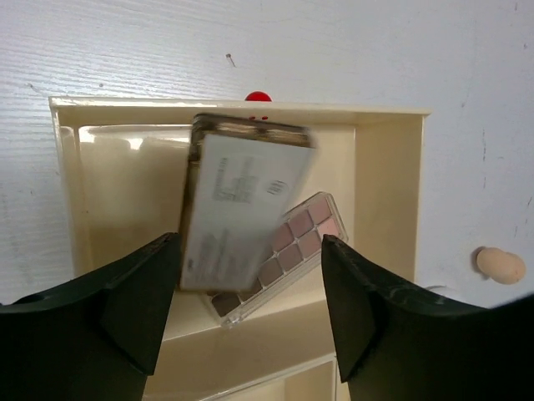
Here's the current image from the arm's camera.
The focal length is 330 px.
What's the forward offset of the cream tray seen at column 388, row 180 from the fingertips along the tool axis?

9.8 centimetres in the pointing direction.

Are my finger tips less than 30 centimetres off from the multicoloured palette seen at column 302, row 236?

Yes.

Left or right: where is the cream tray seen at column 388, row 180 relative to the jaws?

The cream tray seen at column 388, row 180? right.

